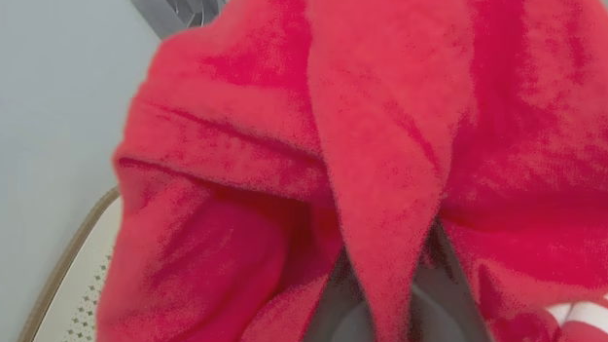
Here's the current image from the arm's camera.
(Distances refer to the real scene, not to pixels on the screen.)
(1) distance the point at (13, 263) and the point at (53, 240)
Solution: ~5.2 cm
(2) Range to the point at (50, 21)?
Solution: ~54.5 cm
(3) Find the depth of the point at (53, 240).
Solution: ~57.8 cm
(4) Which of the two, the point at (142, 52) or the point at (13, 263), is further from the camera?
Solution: the point at (142, 52)
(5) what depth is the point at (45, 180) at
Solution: ~56.0 cm
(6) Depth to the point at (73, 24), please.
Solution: ~57.4 cm
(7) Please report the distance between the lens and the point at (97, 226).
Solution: ~60.2 cm
